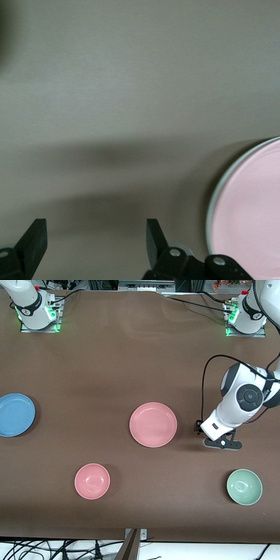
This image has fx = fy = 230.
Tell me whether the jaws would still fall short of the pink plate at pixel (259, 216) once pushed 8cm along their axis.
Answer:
Yes.
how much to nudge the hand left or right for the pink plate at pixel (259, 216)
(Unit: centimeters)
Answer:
Right: 18.6cm.
